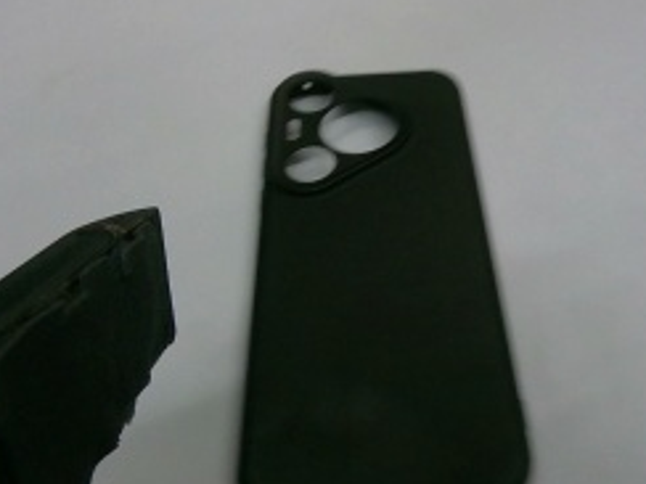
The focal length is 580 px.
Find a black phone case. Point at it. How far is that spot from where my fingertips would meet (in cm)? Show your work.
Where the fingertips would meet: pixel (448, 250), depth ≈ 11.4 cm
Black phone case: pixel (385, 416), depth ≈ 15.6 cm
Forward = object depth − fingertip depth = 15.6 − 11.4 = 4.2 cm
Right of the fingertips ≈ -1.4 cm
Down from the fingertips ≈ 4.8 cm
Distance = √(forward² + right² + down²) = √(4.2² + (-1.4)² + 4.8²) = 6.5 cm
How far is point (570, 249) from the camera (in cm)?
19.7
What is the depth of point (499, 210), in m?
0.207
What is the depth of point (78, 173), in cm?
21.9
